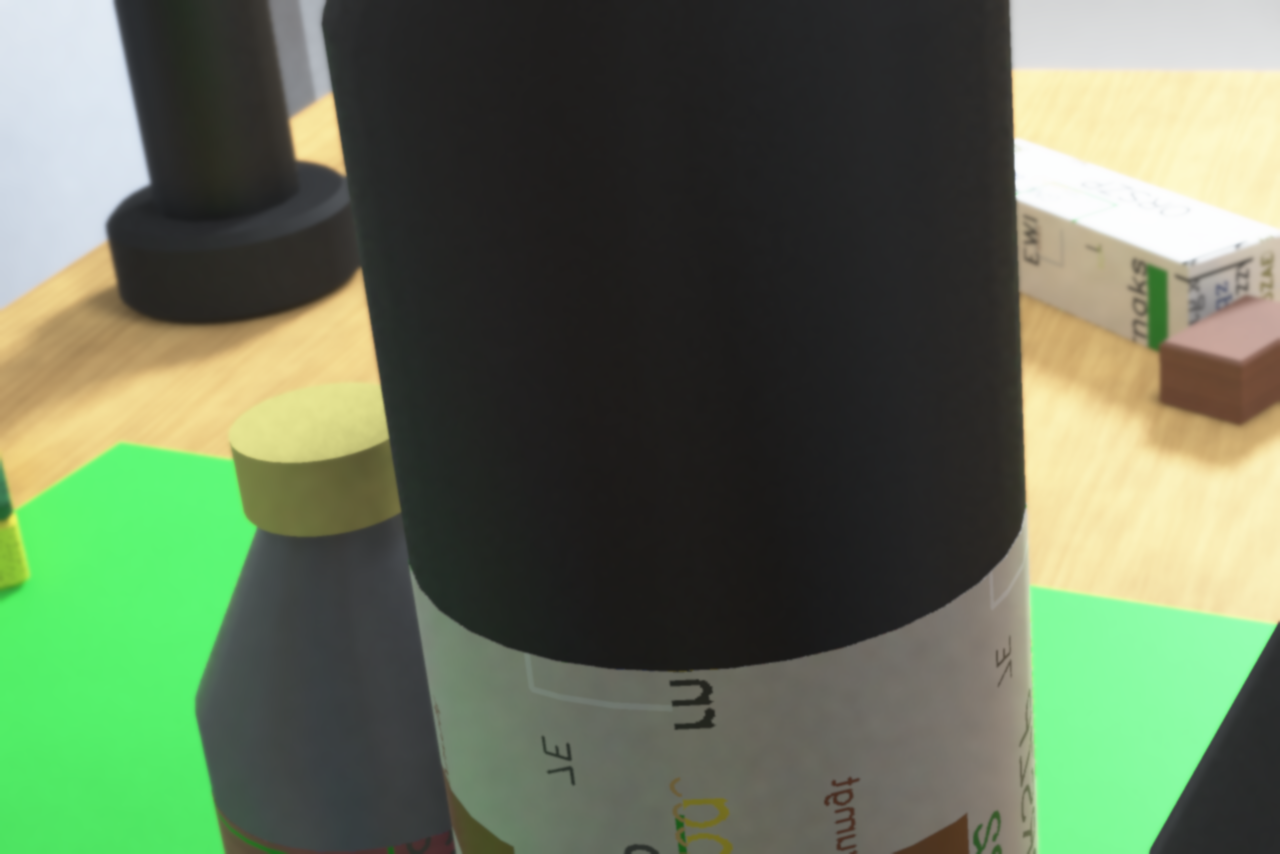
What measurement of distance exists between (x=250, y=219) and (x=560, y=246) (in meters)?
0.593

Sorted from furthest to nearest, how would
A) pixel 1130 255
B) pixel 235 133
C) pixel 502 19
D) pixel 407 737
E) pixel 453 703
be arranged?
pixel 235 133, pixel 1130 255, pixel 407 737, pixel 453 703, pixel 502 19

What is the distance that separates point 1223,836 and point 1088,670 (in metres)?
0.399

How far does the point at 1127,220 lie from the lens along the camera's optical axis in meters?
0.743

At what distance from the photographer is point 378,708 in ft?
1.172

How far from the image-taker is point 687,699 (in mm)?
285

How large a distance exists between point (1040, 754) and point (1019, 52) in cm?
311.1

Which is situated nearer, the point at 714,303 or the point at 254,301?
the point at 714,303

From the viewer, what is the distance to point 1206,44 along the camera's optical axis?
11.377 ft

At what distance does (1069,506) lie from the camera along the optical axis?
0.642 m

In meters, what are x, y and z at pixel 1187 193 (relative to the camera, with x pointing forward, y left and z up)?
(0.861, -0.209, 0.089)

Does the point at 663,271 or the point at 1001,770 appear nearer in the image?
the point at 663,271

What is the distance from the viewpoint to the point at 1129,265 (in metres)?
0.730

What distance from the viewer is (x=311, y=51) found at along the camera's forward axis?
7.737 feet

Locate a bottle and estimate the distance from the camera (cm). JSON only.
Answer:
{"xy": [321, 645], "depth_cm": 35.8}

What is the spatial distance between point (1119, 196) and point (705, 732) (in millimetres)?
515

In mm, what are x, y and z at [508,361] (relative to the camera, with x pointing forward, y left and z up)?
(272, 16, 8)

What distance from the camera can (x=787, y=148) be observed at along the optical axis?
0.256 metres
